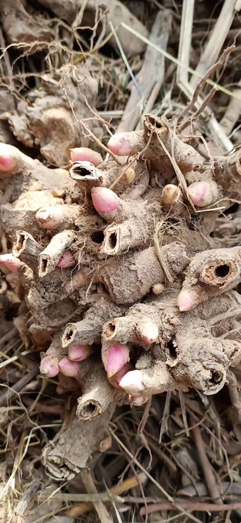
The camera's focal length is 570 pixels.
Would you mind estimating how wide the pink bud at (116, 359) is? 1.5cm
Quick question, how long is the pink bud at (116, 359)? 2.5cm
